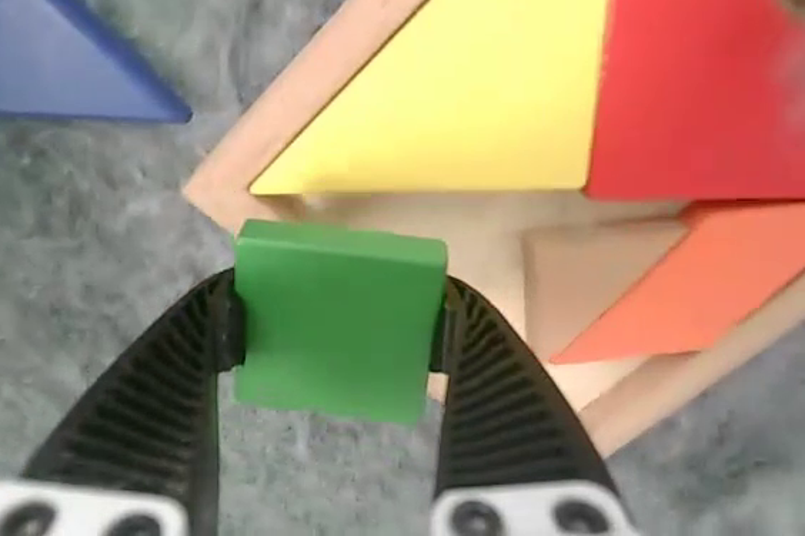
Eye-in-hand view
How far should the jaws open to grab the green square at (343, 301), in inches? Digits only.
1.3
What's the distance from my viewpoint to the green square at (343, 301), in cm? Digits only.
11.4
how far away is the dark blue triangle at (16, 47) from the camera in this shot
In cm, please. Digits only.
12.5
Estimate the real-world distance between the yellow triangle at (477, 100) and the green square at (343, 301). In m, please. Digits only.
0.047
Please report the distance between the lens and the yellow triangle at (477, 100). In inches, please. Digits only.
5.0
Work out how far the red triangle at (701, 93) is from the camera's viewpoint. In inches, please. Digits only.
5.0
